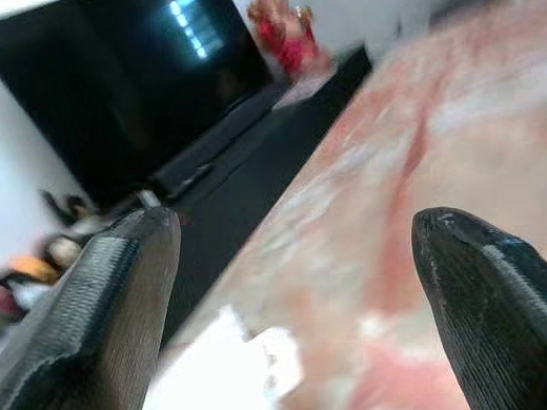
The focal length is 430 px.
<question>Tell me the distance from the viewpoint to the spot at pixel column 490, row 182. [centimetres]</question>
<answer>Around 30.8 centimetres.</answer>
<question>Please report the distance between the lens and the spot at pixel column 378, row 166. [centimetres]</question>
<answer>About 42.2 centimetres from the camera.</answer>
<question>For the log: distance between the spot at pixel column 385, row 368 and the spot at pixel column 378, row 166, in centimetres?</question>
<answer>Estimated: 23.9 centimetres.</answer>
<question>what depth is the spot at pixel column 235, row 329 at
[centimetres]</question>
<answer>The depth is 31.4 centimetres.</answer>
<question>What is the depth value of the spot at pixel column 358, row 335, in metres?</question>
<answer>It's roughly 0.249 metres from the lens.</answer>
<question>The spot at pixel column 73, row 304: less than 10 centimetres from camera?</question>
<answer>yes</answer>
